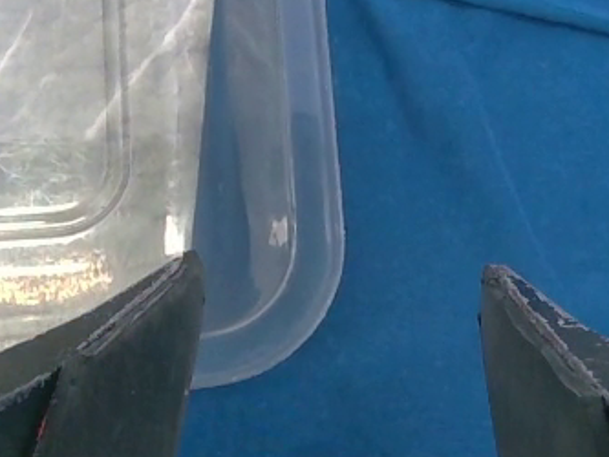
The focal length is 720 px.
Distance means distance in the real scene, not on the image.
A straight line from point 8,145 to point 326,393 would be 160 mm long.
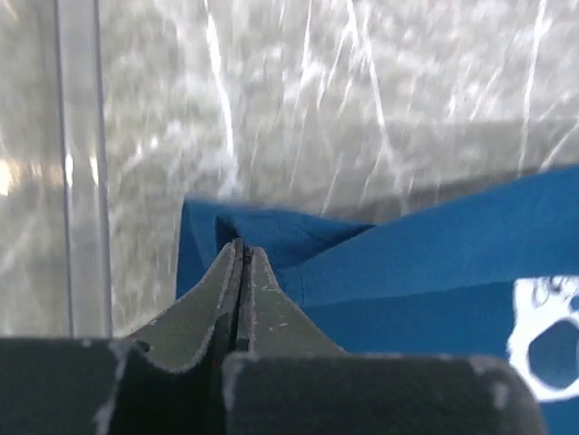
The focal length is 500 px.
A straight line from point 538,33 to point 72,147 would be 362 mm long.
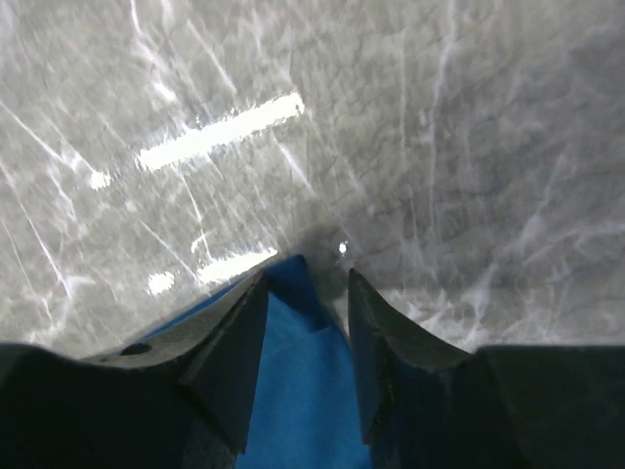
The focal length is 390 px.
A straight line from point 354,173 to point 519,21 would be 63 mm long.
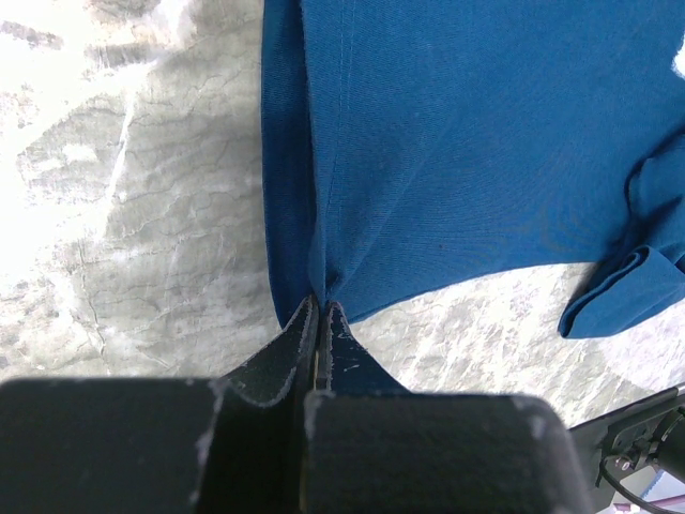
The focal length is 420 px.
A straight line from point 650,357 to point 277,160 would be 398 mm long.
